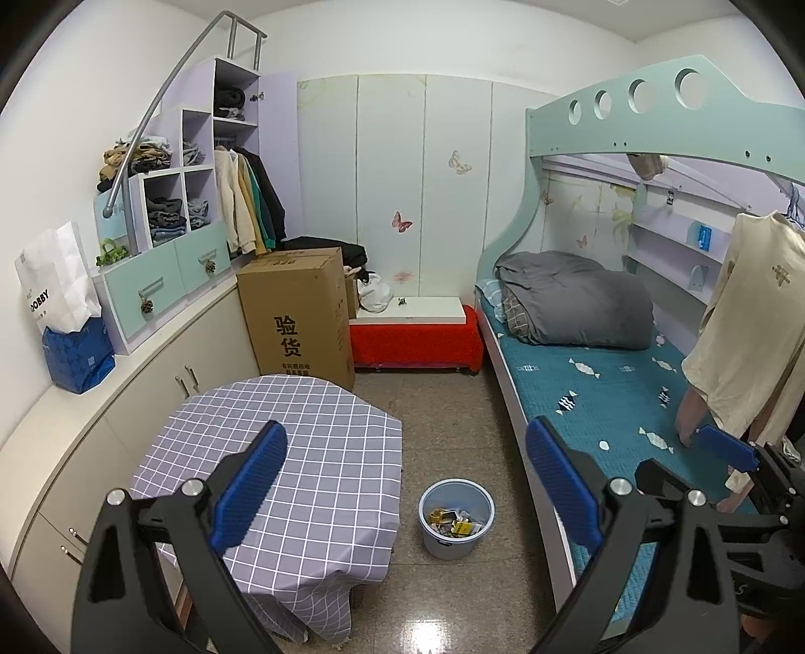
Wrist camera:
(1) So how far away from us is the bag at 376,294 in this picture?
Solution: 1.82 meters
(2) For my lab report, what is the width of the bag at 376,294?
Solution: 0.21 meters
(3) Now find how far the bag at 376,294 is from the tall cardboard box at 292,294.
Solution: 0.63 meters
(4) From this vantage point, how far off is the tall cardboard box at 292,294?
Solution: 1.28 meters
